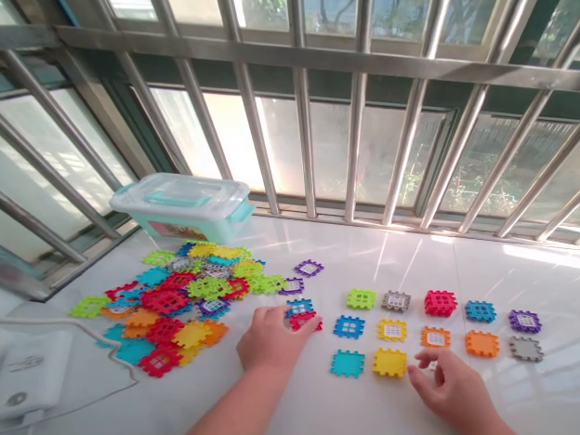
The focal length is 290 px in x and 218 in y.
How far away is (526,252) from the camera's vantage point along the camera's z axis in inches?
25.38

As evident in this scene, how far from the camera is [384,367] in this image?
37.3 cm

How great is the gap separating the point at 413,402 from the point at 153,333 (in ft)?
1.475

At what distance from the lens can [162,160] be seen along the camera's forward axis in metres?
0.900

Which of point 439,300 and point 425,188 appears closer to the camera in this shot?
point 439,300

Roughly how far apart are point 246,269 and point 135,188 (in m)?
0.348

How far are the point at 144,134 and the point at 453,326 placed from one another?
883 mm

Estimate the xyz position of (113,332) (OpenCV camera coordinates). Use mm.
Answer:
(-296, 264, 533)

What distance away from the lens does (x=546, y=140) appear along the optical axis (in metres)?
0.582

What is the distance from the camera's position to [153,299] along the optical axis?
22.25 inches

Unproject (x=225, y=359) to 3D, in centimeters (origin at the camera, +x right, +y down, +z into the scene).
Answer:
(-10.7, 30.3, 45.5)

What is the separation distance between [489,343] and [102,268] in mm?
794

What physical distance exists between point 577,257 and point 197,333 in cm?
93.7

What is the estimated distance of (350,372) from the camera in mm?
392

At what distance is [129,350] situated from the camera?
1.624ft

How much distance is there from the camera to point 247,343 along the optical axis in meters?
0.419

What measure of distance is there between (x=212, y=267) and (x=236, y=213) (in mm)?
162

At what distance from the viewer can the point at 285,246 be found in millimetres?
798

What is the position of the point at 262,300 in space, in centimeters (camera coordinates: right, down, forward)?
(-5.4, 21.1, 55.3)
